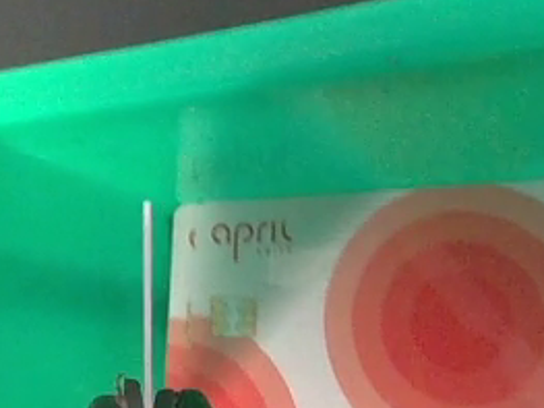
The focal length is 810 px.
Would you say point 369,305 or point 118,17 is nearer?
point 369,305

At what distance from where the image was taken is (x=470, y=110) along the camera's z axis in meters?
0.129

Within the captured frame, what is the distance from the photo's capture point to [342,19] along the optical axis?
11.5 cm

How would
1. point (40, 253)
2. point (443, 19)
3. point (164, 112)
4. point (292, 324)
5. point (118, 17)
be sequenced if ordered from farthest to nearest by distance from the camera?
point (118, 17) > point (292, 324) > point (40, 253) > point (164, 112) > point (443, 19)

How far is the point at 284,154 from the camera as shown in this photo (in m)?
0.156

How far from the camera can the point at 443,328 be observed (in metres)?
0.166

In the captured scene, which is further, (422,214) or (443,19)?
(422,214)

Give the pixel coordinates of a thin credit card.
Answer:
[147, 280]

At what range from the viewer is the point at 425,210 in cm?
17.2

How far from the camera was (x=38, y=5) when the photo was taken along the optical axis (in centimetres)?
24.7

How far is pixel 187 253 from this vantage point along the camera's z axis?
0.626 ft

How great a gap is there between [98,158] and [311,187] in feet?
0.162

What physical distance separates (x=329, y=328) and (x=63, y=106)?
7.5 cm

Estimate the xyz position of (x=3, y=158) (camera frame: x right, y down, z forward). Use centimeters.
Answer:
(-5.0, -0.8, 14.4)

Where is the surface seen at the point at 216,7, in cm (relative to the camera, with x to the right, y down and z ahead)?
(-1.5, -5.4, 21.9)

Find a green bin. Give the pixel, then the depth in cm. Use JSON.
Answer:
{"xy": [298, 52], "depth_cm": 11.7}

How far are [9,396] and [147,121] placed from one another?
0.057 metres

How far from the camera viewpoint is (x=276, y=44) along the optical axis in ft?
0.391

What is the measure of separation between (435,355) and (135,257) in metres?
0.066
